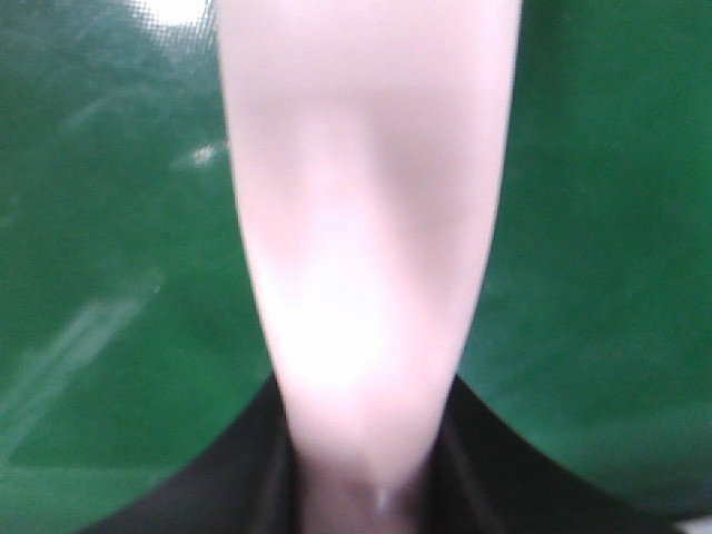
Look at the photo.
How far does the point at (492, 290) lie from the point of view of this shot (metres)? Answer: approx. 0.17 m
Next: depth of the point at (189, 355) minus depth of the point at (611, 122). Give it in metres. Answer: approx. 0.03 m
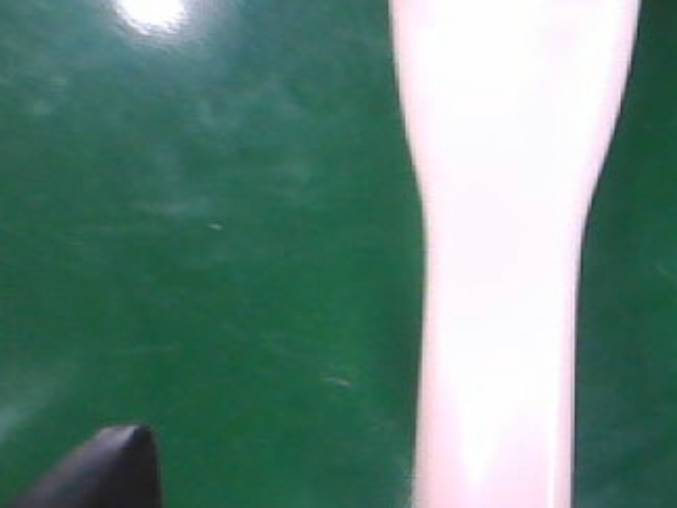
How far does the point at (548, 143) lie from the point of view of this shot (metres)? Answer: approx. 0.15 m
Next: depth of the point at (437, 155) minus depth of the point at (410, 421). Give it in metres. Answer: approx. -0.07 m
